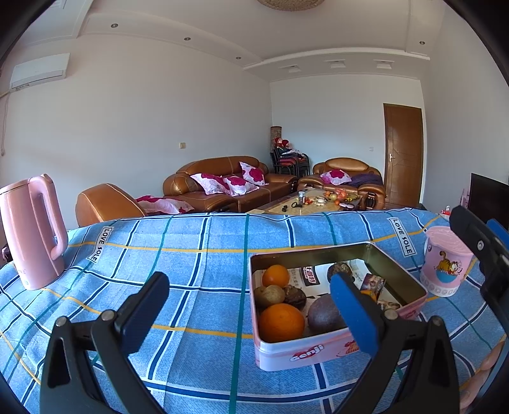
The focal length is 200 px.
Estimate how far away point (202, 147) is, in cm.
281.8
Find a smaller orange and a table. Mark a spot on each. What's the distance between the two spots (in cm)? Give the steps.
Smaller orange: at (275, 275), depth ≈ 24.0 cm
Table: at (197, 242), depth ≈ 33.3 cm
Gap across the image ≈ 12.8 cm
Depth gap = 33.3 - 24.0 = 9.3 cm
Distance = √(gap across the image² + depth gap²) = √(12.8² + 9.3²) = 15.8 cm
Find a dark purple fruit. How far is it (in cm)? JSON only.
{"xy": [323, 315], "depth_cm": 15.5}
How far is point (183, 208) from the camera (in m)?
1.501
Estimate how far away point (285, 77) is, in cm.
360.9
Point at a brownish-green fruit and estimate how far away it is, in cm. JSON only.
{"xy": [269, 295], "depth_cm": 19.6}
